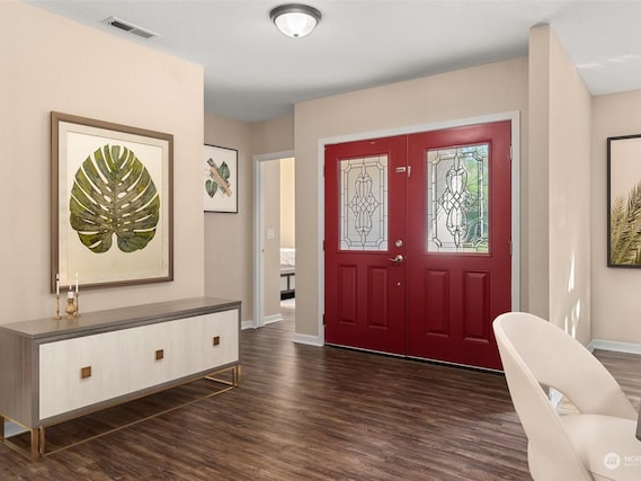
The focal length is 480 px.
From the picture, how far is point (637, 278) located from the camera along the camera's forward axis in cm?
456

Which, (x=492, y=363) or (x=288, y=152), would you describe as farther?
(x=288, y=152)

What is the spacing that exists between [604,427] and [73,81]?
11.0 feet

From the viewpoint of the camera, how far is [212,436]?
9.01ft

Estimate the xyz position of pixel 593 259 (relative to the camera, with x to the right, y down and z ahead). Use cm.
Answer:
(271, 19, 478)

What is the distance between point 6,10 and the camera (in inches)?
110

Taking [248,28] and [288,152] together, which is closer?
[248,28]

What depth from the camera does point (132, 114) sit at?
11.3 feet

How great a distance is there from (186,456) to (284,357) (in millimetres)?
1991

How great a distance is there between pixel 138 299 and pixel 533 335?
8.94 ft

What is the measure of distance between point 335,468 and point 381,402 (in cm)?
97

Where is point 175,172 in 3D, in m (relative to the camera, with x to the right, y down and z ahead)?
(-1.12, -0.52, 3.74)

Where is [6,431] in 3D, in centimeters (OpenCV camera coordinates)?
(-176, 107, 274)

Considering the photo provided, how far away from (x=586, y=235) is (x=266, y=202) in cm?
360

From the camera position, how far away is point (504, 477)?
2.25 m

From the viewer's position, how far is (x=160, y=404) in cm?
326

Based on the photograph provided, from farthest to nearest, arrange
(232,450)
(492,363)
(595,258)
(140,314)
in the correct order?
(595,258), (492,363), (140,314), (232,450)

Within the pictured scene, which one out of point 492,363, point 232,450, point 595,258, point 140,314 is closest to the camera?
point 232,450

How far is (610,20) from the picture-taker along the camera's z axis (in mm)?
3111

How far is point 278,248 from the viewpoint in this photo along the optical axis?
6347 millimetres

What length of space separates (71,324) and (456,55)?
3261 mm

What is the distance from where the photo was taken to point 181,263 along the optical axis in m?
3.79

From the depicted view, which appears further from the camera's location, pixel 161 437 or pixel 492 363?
pixel 492 363
